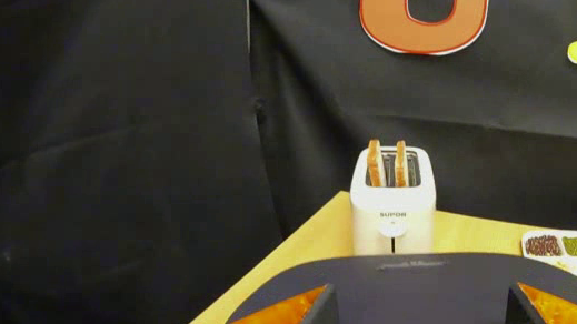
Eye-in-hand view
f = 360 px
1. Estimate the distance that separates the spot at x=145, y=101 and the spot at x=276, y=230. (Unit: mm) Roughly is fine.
544 mm
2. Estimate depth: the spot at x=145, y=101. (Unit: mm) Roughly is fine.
714 mm
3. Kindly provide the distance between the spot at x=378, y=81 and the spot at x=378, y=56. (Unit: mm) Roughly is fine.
61 mm
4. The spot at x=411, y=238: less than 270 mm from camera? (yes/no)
no
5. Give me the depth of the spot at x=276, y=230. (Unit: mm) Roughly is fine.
1017 mm
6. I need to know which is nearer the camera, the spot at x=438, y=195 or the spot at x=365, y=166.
the spot at x=365, y=166
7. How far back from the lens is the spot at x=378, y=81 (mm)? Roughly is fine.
700 mm
